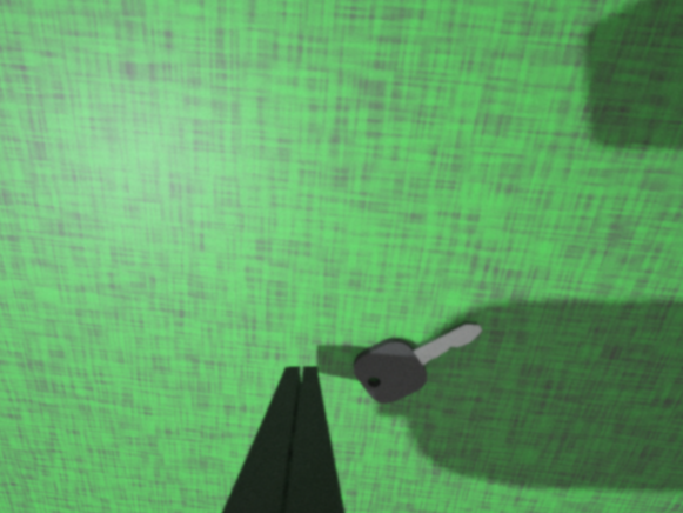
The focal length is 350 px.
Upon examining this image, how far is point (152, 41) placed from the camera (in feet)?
0.26

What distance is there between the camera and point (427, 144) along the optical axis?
0.282 feet

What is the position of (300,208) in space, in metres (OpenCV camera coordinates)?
(-0.011, -0.013, 0.093)

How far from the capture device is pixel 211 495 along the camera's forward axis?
0.13 meters

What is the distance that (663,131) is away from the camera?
83 millimetres

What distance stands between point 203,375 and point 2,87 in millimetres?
94

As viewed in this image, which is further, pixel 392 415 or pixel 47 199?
pixel 392 415

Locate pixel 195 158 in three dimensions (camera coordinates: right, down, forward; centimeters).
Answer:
(-3.8, -2.5, 8.9)

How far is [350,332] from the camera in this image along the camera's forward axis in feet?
0.35

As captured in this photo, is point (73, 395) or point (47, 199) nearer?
point (47, 199)

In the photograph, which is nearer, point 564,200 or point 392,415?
point 564,200

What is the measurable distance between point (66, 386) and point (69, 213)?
0.203 ft

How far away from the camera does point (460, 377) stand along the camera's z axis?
0.11m

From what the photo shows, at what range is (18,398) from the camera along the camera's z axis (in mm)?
119

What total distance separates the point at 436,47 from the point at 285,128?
3.9cm

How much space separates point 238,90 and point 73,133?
4.5 cm

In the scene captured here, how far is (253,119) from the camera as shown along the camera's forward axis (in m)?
0.09

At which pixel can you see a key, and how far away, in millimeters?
(406,361), 105 millimeters
